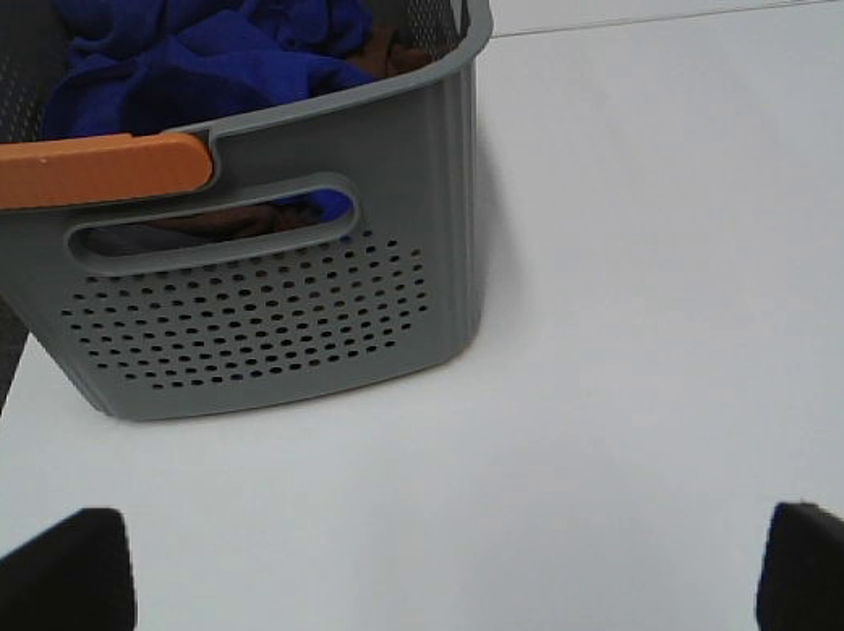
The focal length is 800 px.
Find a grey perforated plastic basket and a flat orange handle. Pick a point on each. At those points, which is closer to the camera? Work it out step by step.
Grey perforated plastic basket: pixel (258, 309), depth ≈ 38.5 cm
Flat orange handle: pixel (70, 170), depth ≈ 29.8 cm
Compare the depths: 29.8 < 38.5
Answer: flat orange handle
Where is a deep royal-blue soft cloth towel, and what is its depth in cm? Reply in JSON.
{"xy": [209, 55], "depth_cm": 53.8}
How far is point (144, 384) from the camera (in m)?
0.418
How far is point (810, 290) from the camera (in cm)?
48.1
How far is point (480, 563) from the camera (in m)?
0.384
